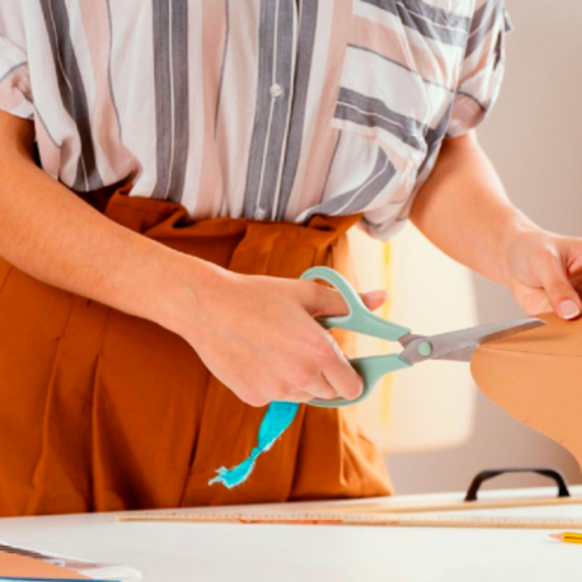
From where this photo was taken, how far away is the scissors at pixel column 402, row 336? 1.20 meters
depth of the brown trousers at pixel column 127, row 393 1.35 meters
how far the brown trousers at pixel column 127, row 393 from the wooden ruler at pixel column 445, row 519 0.31 meters
